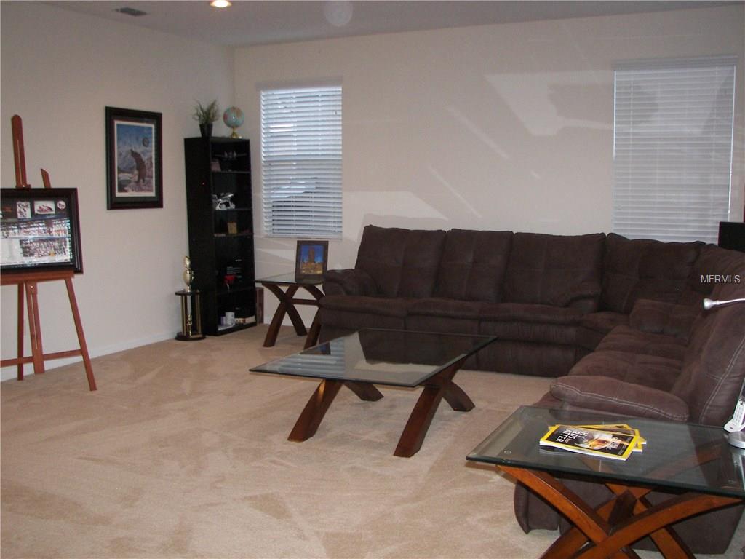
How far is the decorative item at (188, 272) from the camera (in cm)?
702.4
